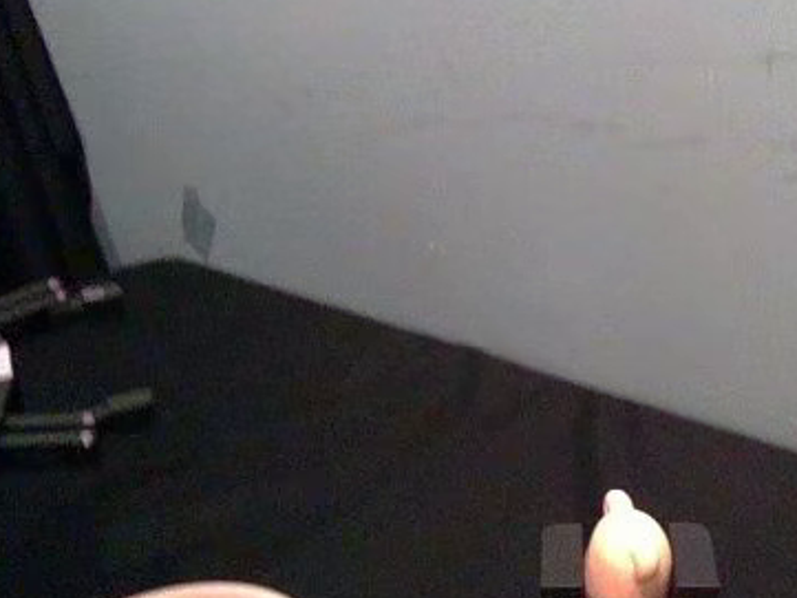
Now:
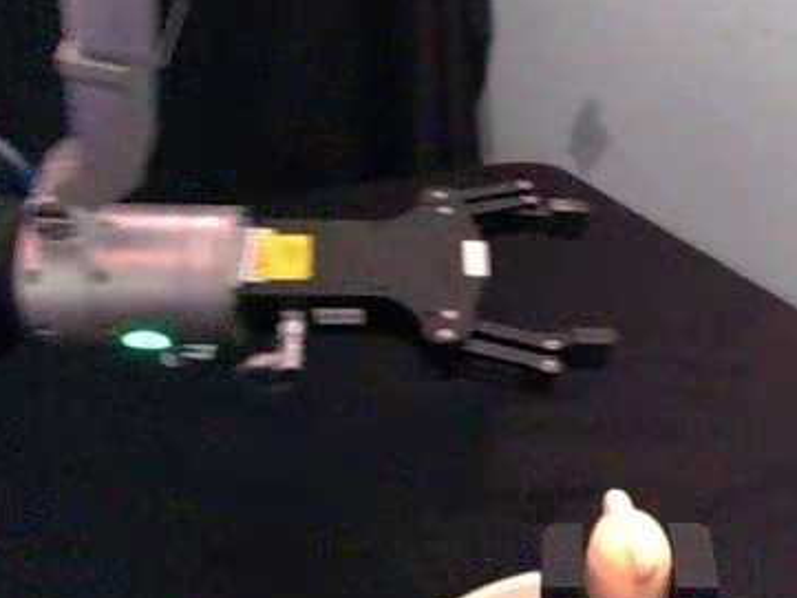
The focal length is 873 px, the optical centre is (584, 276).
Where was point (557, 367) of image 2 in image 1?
[94, 438]
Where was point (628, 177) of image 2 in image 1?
[242, 251]
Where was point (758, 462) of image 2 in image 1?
[362, 469]
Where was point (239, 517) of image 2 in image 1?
out of view
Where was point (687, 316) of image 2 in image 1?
[303, 363]
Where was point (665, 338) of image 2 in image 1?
[281, 388]
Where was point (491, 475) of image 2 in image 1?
[102, 559]
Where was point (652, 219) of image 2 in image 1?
[273, 284]
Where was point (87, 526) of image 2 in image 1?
out of view
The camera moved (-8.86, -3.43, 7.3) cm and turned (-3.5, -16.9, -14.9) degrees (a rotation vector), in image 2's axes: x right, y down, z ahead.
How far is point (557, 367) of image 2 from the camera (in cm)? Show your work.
In image 1: (94, 438)
Lens distortion: small
Without the rotation = (94, 438) rotated by (3.5, 16.9, 14.9) degrees = (376, 284)
Disparity in x = 376 - 557 = -181 px
Pixels from centre = 376 - 584 = -208 px
Depth = (focal length × move right - pixels from centre × move ahead) / disparity = (873 × (-8.86) - (-208) × 7.3) / (-181) = (-7734.78 - (-1518.4)) / (-181) = -6216.38 / (-181) = 34.3 cm
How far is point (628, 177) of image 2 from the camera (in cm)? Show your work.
In image 1: (242, 251)
Lens distortion: small
Without the rotation = (242, 251) rotated by (3.5, 16.9, 14.9) degrees = (535, 151)
Disparity in x = 535 - 628 = -93 px
Pixels from centre = 535 - 584 = -49 px
Depth = (focal length × move right - pixels from centre × move ahead) / disparity = (873 × (-8.86) - (-49) × 7.3) / (-93) = (-7734.78 - (-357.7)) / (-93) = -7377.08 / (-93) = 79.3 cm
